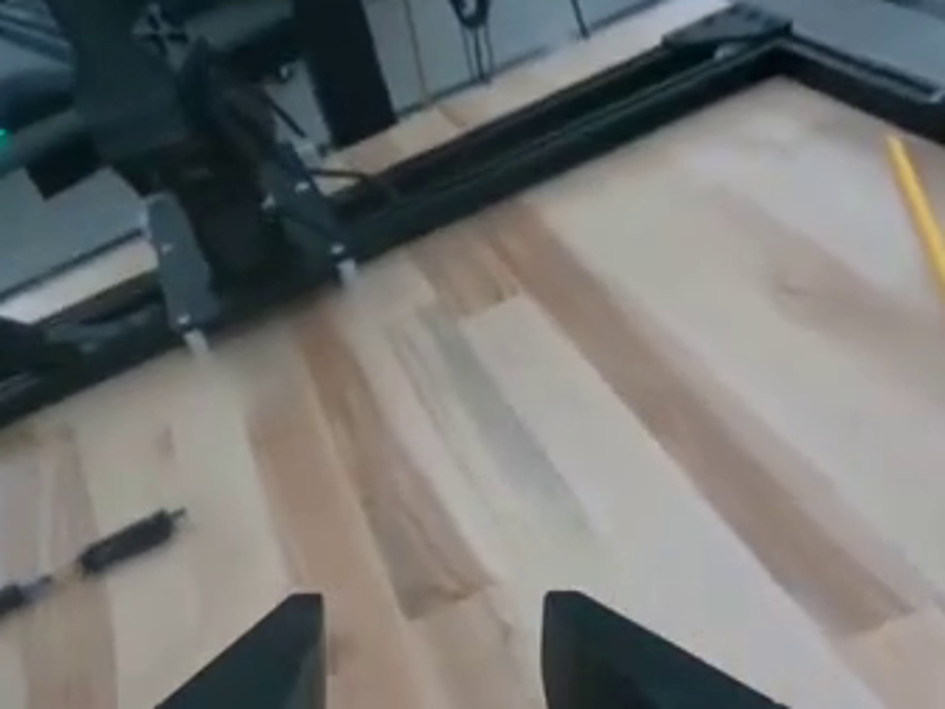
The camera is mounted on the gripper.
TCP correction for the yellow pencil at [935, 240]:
Right by 10.5 inches; up by 0.2 inches
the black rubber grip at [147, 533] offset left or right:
Left by 4.4 inches
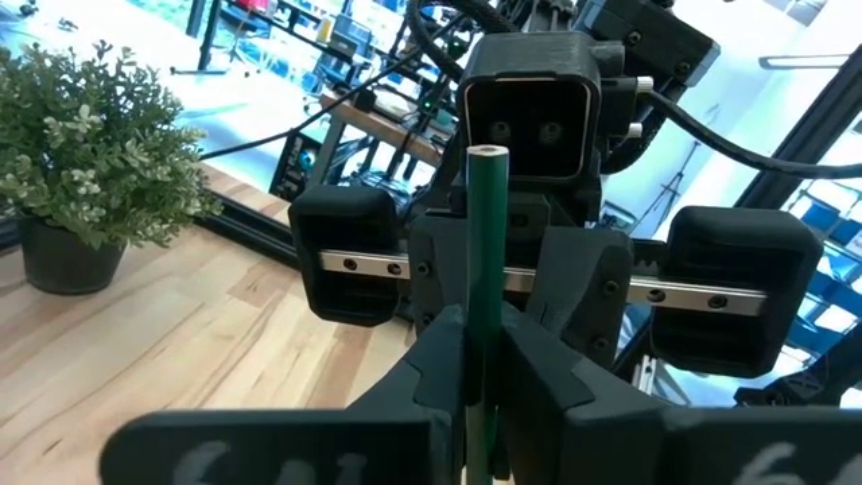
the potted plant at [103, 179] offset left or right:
Left by 10.3 inches
